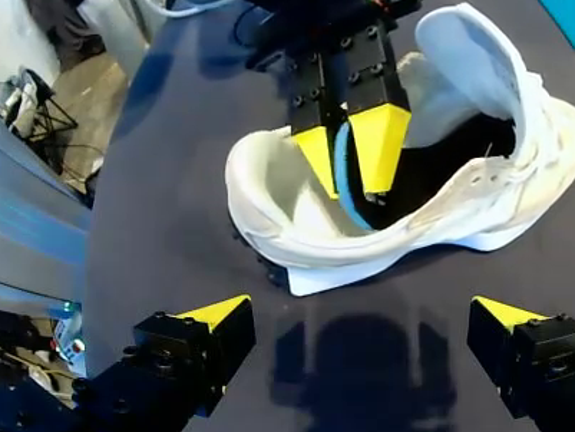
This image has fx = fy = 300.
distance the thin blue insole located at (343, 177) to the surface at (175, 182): 20.6 cm.
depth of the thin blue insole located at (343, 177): 13.6 cm.
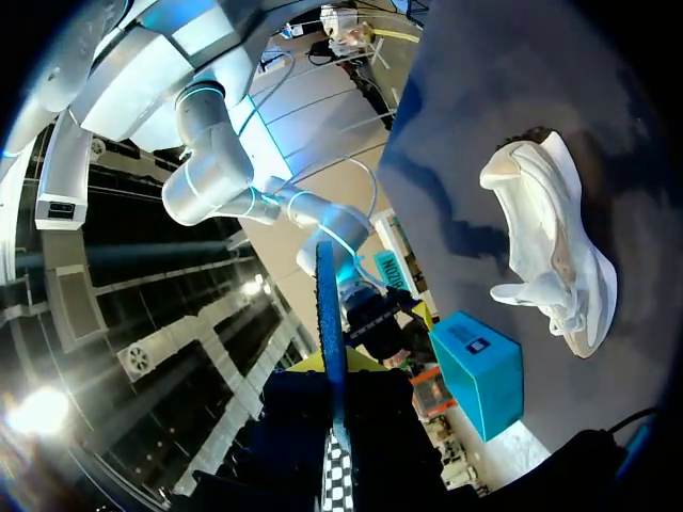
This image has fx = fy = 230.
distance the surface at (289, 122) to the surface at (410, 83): 211.8 cm.
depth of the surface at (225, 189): 34.8 cm.
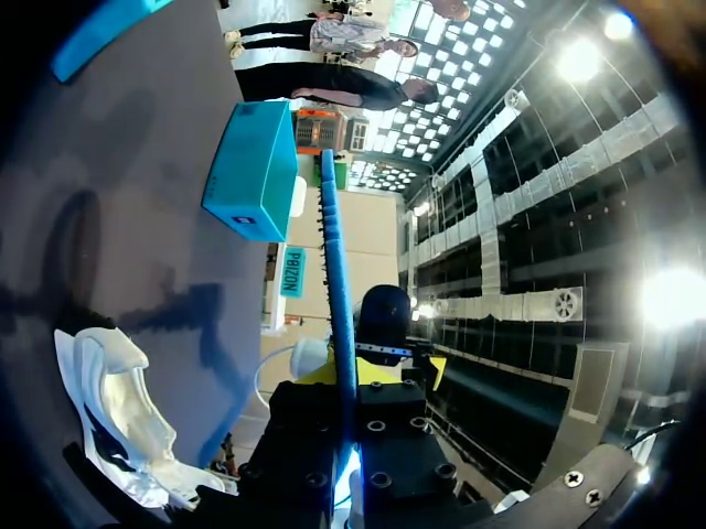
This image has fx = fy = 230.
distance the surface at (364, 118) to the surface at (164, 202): 382.0 cm.
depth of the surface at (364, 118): 323.1 cm.
